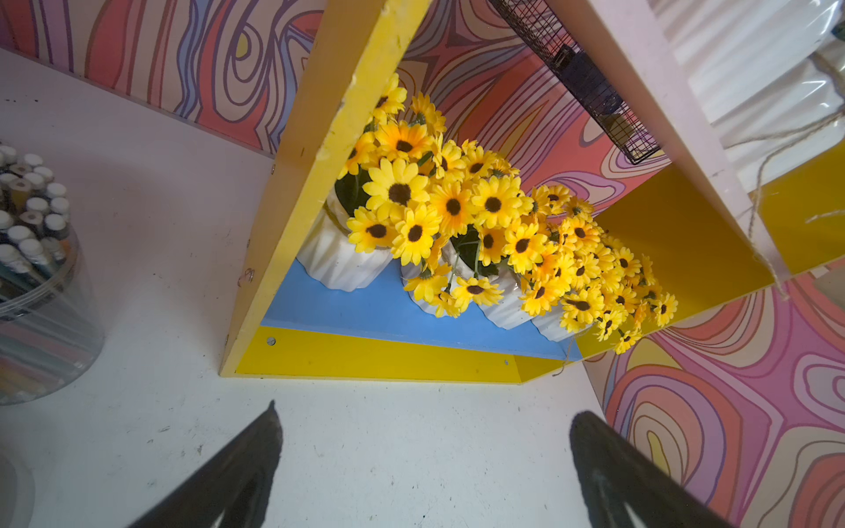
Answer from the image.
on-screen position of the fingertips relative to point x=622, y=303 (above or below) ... Below.
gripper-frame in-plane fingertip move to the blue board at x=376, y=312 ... Left by 4.8 centimeters, down by 9.2 centimeters.
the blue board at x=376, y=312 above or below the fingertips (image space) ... Above.
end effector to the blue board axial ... 18.2 centimeters.
